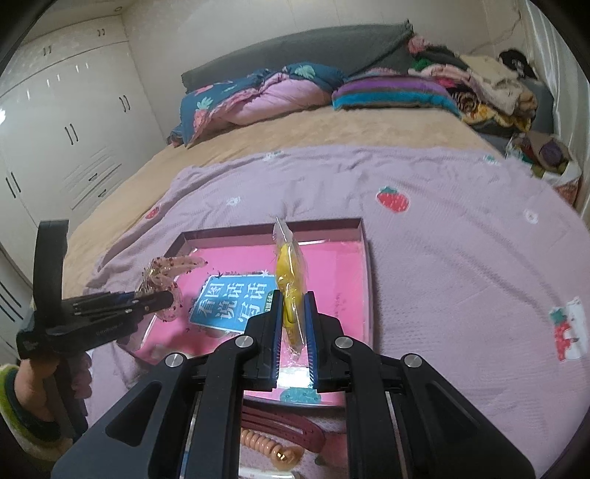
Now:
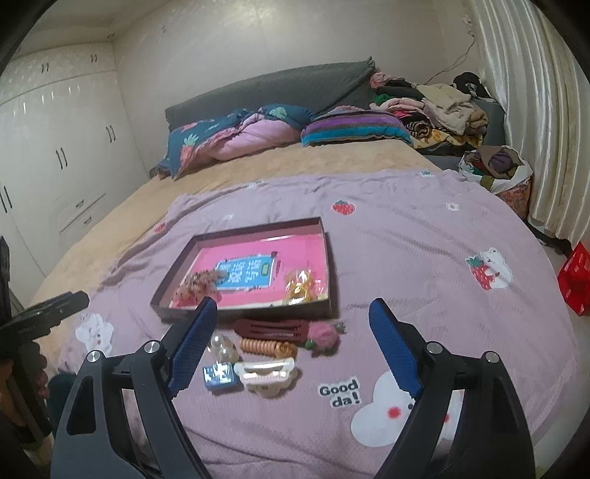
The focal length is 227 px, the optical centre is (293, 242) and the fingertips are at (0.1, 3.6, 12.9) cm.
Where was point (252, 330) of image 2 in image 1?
[245, 417]
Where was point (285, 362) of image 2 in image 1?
[285, 475]
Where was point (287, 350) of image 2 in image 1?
[287, 462]
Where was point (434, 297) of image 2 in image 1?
[509, 380]
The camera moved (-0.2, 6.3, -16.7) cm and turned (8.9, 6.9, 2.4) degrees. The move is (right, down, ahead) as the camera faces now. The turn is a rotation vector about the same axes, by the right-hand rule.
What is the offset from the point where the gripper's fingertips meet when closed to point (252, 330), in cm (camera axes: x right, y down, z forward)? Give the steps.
Same point in image 1: (245, 417)
Lens distortion: too large to triangulate
Estimated depth ~ 29.3 cm
Right of the camera ~ -5.7 cm
Down from the camera ~ 12.2 cm
Offset = (right, down, depth) - fingertips = (-5.7, 12.2, 29.3) - (0.1, 3.6, 12.9) = (-5.8, 8.6, 16.4) cm
Would the fingertips close on that exact spot? no
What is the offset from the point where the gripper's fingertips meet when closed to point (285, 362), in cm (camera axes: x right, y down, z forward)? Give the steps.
Same point in image 1: (285, 475)
Lens distortion: too large to triangulate
Estimated depth ~ 24.1 cm
Right of the camera ~ -0.9 cm
Down from the camera ~ 14.2 cm
Offset = (right, down, depth) - fingertips = (-0.9, 14.2, 24.1) - (0.1, 3.6, 12.9) = (-1.0, 10.6, 11.2) cm
Would the fingertips close on that exact spot? no
